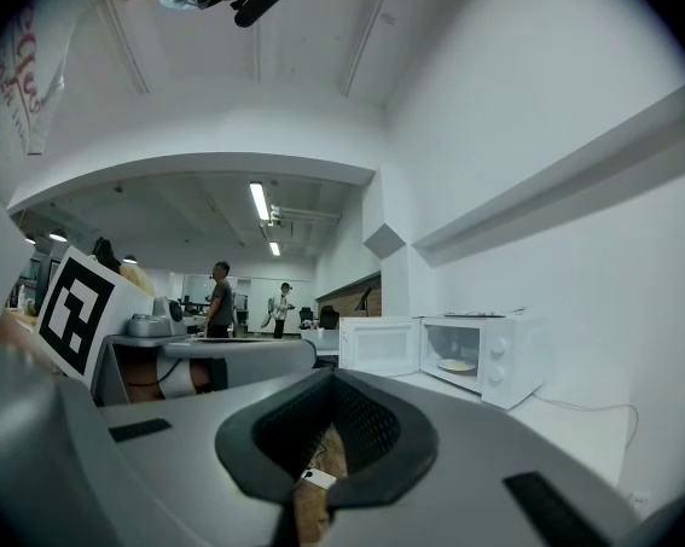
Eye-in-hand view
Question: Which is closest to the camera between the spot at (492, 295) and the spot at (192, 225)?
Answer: spot at (492, 295)

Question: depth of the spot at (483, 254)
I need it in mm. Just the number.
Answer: 800

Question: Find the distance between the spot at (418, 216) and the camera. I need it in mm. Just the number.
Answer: 1123

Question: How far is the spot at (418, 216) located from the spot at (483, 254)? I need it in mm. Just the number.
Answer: 476

